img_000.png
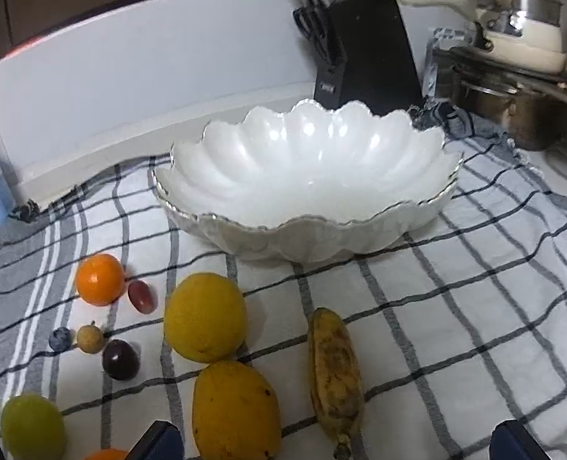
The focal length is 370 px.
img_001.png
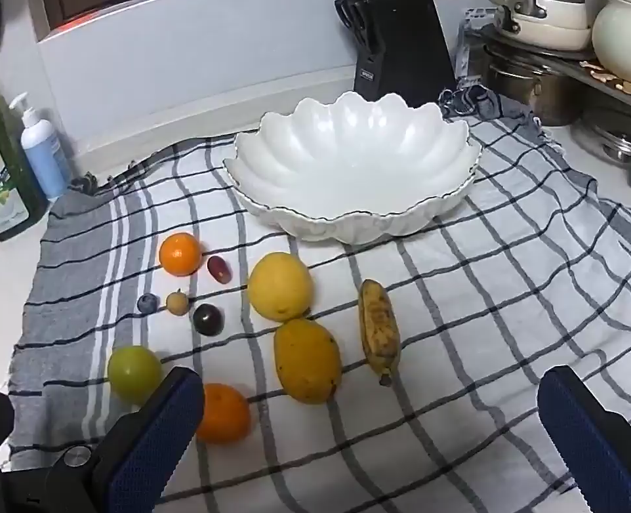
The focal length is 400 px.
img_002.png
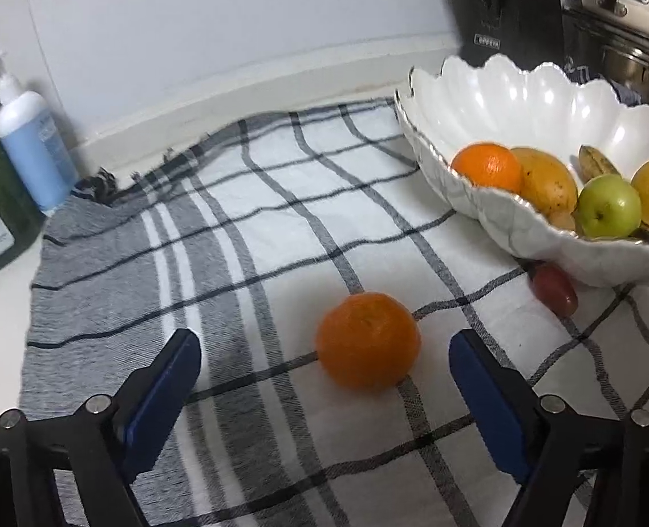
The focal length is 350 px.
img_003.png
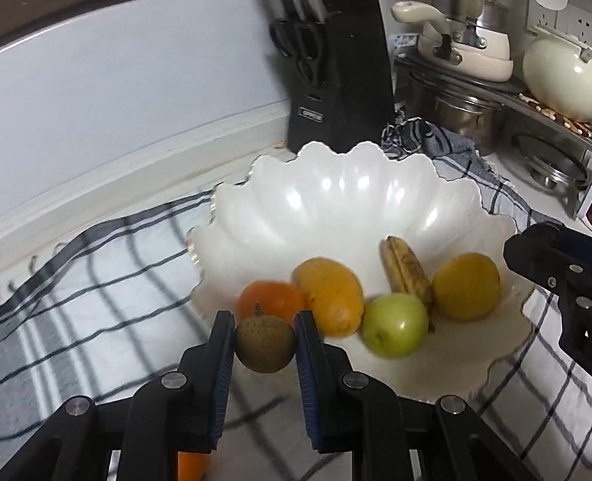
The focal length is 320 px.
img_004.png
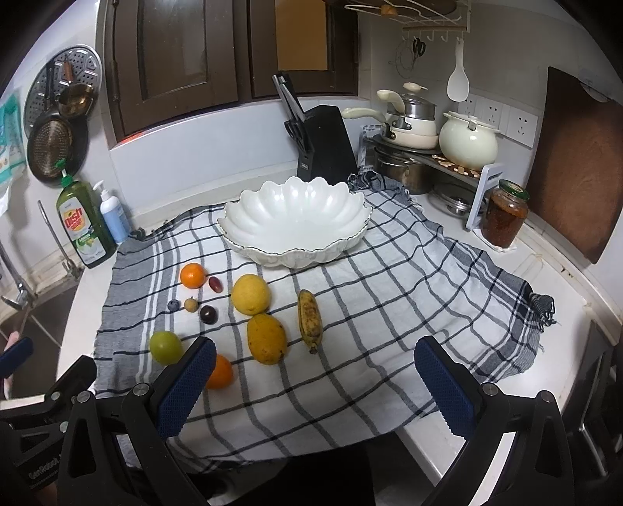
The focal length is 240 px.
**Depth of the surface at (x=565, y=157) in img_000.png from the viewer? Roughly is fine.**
49 cm

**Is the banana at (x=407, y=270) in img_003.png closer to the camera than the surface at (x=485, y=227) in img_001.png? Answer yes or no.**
Yes

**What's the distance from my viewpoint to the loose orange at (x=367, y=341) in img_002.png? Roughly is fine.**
14 cm

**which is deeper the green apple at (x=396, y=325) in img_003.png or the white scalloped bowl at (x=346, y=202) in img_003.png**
The white scalloped bowl

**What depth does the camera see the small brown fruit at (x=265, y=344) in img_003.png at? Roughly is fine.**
11 cm

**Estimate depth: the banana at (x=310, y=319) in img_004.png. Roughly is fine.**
30 cm

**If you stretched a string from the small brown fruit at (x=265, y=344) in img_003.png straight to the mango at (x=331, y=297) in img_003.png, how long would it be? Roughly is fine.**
13 cm

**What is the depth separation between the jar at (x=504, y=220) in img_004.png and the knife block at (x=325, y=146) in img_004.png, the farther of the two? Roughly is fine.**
15 cm

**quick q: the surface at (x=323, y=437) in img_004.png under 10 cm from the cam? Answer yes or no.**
No

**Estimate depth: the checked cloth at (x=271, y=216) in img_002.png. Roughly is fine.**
25 cm

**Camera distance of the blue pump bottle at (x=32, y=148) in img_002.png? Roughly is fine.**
23 cm

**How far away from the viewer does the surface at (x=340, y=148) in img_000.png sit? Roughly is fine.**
44 cm

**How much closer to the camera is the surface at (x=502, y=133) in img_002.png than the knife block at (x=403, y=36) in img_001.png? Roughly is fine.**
24 cm

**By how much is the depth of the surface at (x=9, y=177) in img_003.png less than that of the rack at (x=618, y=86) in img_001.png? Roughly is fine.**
14 cm

